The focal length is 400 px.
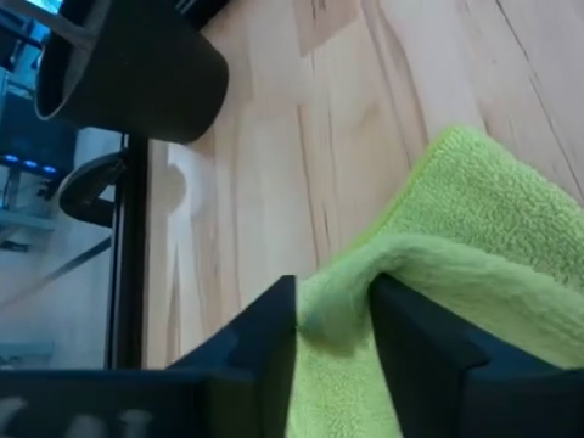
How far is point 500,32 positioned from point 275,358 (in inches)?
6.81

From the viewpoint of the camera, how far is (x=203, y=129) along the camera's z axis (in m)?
0.305

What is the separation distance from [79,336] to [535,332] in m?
2.648

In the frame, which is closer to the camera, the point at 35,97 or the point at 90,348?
the point at 35,97

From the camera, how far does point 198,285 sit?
27.1cm

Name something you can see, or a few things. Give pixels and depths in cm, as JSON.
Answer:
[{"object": "lime towel", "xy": [499, 280], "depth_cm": 12.1}]

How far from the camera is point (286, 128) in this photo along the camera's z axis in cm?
24.6

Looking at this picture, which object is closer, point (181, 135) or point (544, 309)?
point (544, 309)

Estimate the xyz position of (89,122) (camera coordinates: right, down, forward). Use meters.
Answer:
(-0.136, -0.065, 0.264)

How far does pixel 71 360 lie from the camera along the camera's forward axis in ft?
7.662

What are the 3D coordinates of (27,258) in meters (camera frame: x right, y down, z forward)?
(-2.190, 0.327, 3.240)

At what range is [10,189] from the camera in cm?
318.3

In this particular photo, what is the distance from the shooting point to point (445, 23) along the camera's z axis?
0.188 metres

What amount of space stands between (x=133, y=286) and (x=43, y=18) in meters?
0.193

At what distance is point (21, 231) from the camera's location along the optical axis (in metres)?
3.286

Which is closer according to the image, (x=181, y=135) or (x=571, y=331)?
(x=571, y=331)

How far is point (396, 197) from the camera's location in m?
0.182

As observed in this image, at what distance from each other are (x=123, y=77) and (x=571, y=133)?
24.0 centimetres
